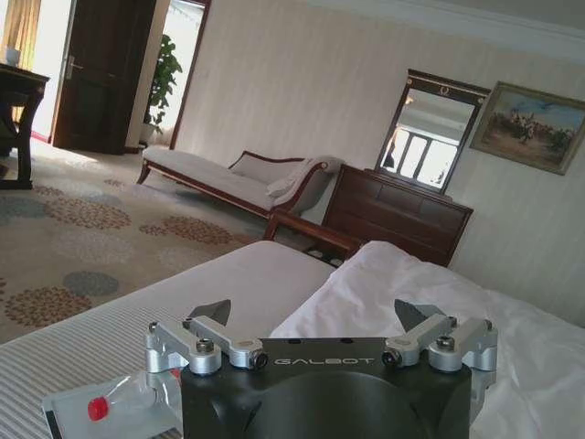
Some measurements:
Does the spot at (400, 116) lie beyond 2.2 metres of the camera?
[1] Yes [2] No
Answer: 1
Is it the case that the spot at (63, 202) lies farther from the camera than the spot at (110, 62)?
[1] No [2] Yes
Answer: 1
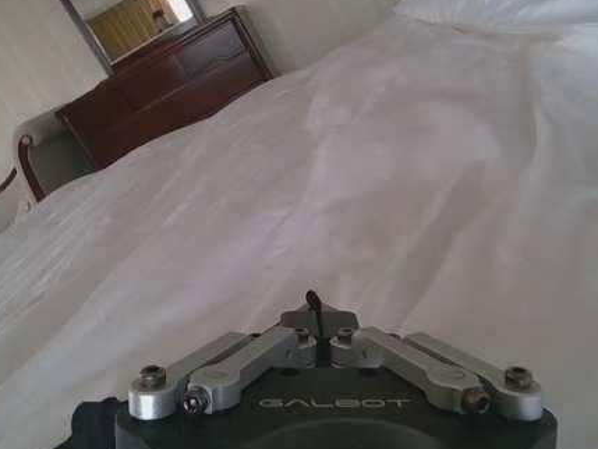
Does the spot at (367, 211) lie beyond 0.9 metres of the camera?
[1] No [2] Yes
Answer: 1
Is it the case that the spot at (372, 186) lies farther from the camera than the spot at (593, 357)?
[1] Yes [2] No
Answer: 1
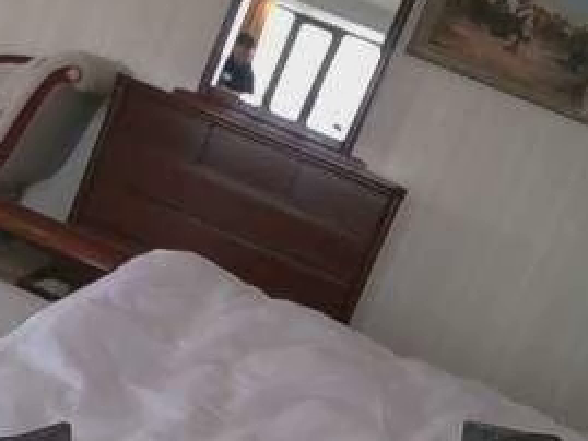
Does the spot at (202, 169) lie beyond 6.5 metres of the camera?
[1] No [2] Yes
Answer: 1
